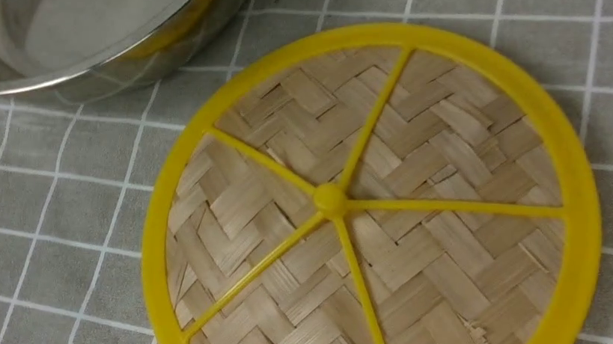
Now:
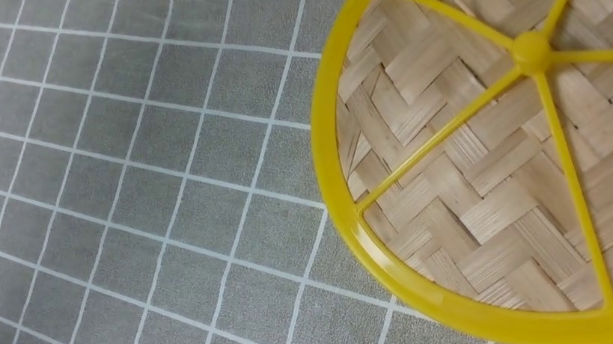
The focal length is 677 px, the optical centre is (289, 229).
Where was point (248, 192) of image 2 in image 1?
[75, 318]
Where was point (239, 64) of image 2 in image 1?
[73, 193]
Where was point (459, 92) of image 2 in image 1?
[273, 231]
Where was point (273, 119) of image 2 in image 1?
[106, 246]
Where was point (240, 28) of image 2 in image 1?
[76, 159]
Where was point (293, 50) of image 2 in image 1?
[127, 182]
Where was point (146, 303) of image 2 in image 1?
out of view
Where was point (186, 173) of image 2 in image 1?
[14, 298]
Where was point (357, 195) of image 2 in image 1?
[184, 323]
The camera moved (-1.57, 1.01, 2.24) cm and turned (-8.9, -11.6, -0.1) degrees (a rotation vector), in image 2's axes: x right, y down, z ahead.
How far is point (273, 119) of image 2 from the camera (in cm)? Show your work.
In image 1: (106, 246)
Lens distortion: small
With the camera's turn undone = (106, 246) rotated by (8.9, 11.6, 0.1) degrees = (247, 141)
Disparity in x = 247 - 273 = -26 px
Pixels from centre = 247 - 289 = -42 px
Depth = (focal length * move right - pixels from centre * move ahead) / disparity = (677 * (-1.57) - (-42) * 2.24) / (-26) = (-1062.89 - (-94.08)) / (-26) = -968.81 / (-26) = 37.3 cm
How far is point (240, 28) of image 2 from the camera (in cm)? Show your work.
In image 1: (76, 159)
Lens distortion: small
With the camera's turn undone = (76, 159) rotated by (8.9, 11.6, 0.1) degrees = (216, 55)
Disparity in y = 55 - 28 = 27 px
Pixels from centre = 55 - 229 = -174 px
Depth = (focal length * move down - pixels from centre * move ahead) / disparity = (677 * 1.01 - (-174) * 2.24) / 27 = (683.77 - (-389.76)) / 27 = 1073.53 / 27 = 39.8 cm
